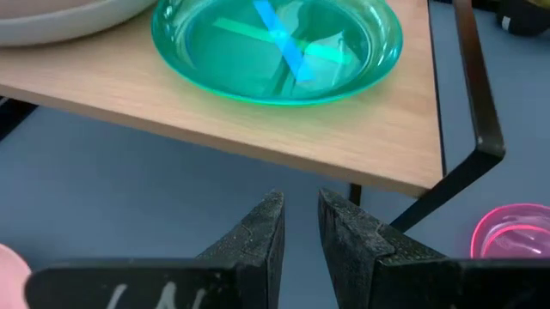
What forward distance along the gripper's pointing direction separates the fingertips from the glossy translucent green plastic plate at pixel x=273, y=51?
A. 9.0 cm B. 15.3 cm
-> A
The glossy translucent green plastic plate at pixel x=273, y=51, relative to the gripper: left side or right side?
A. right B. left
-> B
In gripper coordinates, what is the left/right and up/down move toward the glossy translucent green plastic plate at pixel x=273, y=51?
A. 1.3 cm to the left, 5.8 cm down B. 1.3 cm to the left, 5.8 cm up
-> B
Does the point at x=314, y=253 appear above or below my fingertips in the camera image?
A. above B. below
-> B
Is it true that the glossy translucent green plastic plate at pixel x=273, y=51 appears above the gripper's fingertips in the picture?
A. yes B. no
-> A
